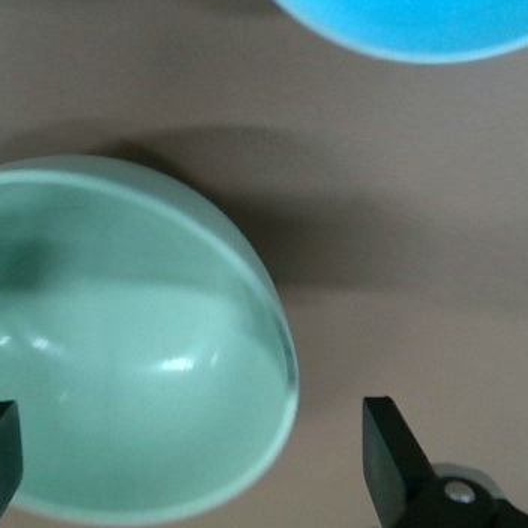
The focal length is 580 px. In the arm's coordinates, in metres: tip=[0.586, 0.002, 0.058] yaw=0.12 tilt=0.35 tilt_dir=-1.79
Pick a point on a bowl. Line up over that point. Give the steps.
Bowl: pixel (80, 288)
Spot straight below the gripper: (220, 284)
Gap right in the picture ≈ -0.056 m
Gap up in the picture ≈ -0.006 m
Picture right, in the arm's axes = (cos(yaw), sin(yaw)) = (cos(0.12), sin(0.12)) = (0.993, 0.120)
Picture up, in the arm's axes = (-sin(yaw), cos(yaw)) = (-0.120, 0.993)
Move = gap right × picture right + gap up × picture up = -0.056 × (0.993, 0.120) + (-0.006) × (-0.120, 0.993) = (-0.055, -0.013) m
Goal = tip + move = (0.586, 0.002) + (-0.055, -0.013) = (0.531, -0.011) m
Length of the move = √((-0.055)² + (-0.013)²) = 0.057 m
Lined up before moving (within 0.02 m)? 0.057 ≥ 0.02, so no
